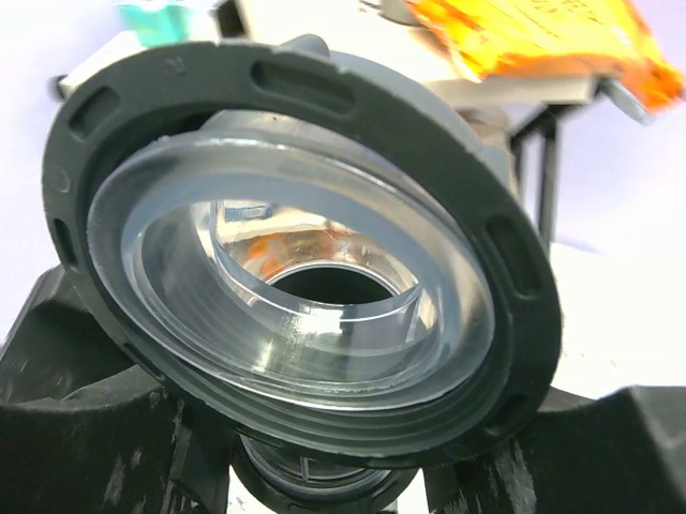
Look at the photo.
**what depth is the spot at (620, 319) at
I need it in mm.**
Approximately 670 mm.

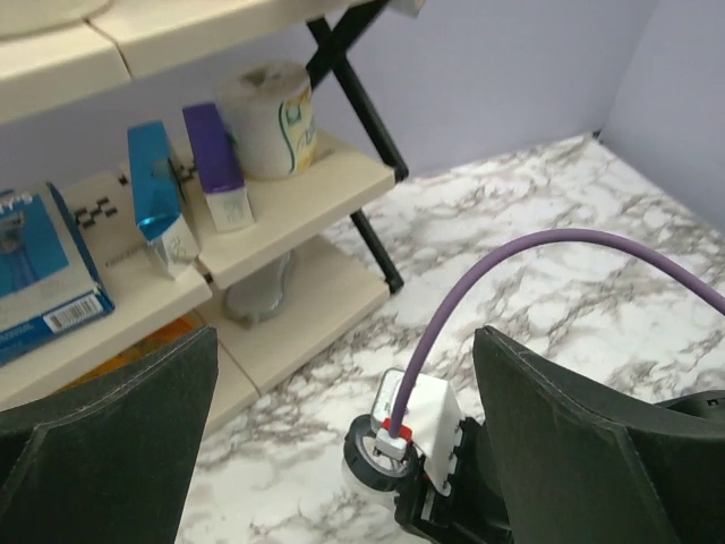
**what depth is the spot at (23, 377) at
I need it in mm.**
Approximately 338 mm.

